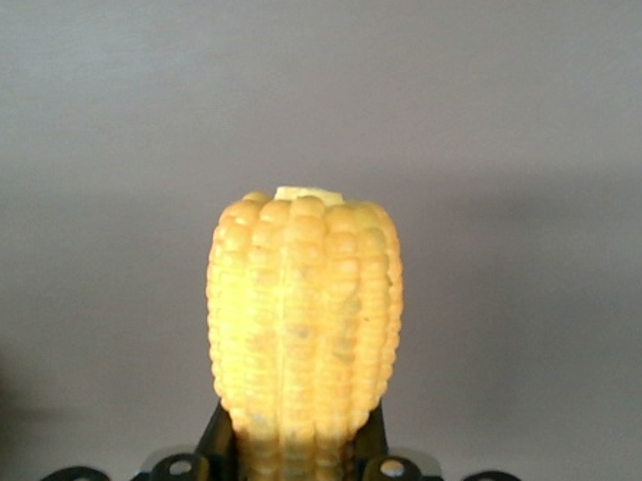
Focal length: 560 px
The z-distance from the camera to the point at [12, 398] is 0.367 m.
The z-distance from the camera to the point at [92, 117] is 0.322 m.
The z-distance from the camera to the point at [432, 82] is 0.307 m.
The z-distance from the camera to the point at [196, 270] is 0.340 m.
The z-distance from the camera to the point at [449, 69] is 0.305 m.
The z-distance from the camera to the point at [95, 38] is 0.312 m.
